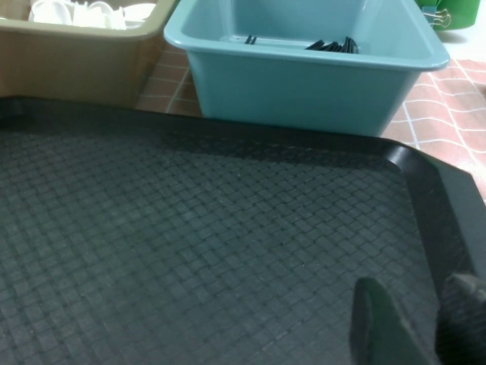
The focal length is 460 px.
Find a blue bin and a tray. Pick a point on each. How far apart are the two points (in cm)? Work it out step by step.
Blue bin: at (267, 82), depth: about 36.9 cm
Tray: at (139, 237), depth: about 31.0 cm
Difference across the image: about 14.8 cm
Depth difference = 36.9 - 31.0 = 5.9 cm
Straight-line distance = sqrt(difference across the image^2 + depth difference^2) = sqrt(14.8^2 + 5.9^2) = 15.9 cm
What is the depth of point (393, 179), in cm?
36.7
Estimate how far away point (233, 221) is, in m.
0.325
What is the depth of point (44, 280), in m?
0.279
